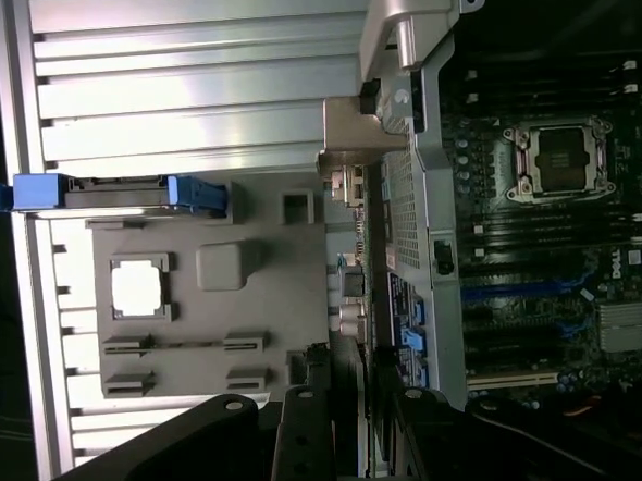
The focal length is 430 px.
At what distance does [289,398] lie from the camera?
108mm

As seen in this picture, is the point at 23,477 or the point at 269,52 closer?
the point at 269,52

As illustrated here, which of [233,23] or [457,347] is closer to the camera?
[457,347]

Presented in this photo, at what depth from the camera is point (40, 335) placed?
41.4cm

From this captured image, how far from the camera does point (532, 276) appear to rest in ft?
1.283

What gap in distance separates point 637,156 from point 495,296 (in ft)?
0.609

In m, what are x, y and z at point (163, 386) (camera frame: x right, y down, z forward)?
(-0.149, 0.139, 0.408)

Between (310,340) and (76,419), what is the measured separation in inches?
9.60

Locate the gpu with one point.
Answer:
[360, 267]

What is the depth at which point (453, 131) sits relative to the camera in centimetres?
38.6

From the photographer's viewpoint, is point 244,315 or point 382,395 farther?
point 244,315

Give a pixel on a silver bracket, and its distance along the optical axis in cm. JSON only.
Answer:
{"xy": [352, 135], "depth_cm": 12.6}

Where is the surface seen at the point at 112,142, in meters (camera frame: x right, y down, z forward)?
(-0.199, -0.094, 0.409)

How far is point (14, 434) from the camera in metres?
1.299

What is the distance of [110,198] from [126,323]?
18.2 cm

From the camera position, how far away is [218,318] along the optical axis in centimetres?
40.7

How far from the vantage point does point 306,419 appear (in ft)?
0.316

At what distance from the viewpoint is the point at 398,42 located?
25.0 centimetres

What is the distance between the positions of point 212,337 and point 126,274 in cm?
9.7
